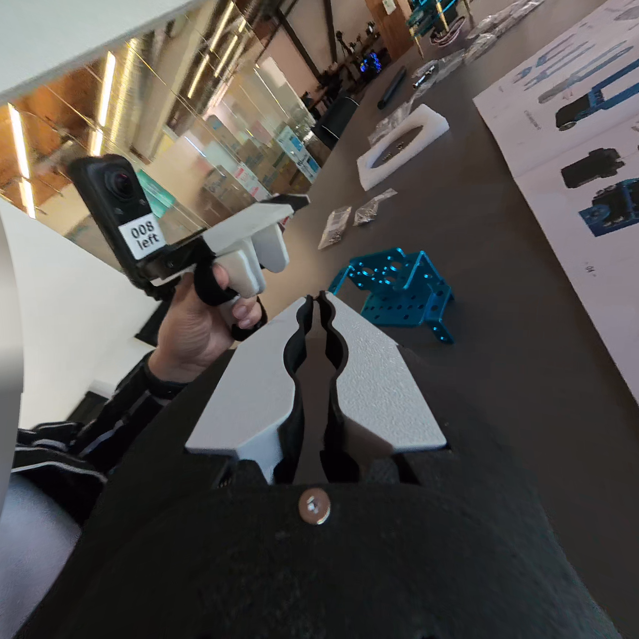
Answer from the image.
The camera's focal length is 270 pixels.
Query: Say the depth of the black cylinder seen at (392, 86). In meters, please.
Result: Approx. 0.592 m.
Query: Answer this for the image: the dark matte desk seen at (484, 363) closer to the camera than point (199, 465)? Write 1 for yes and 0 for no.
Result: 0
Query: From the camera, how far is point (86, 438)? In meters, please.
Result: Approx. 0.267 m.
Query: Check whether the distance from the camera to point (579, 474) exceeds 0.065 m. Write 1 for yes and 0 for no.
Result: 1
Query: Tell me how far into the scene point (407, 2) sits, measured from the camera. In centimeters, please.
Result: Approx. 277.0 cm.
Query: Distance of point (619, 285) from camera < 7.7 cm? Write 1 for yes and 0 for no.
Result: 0
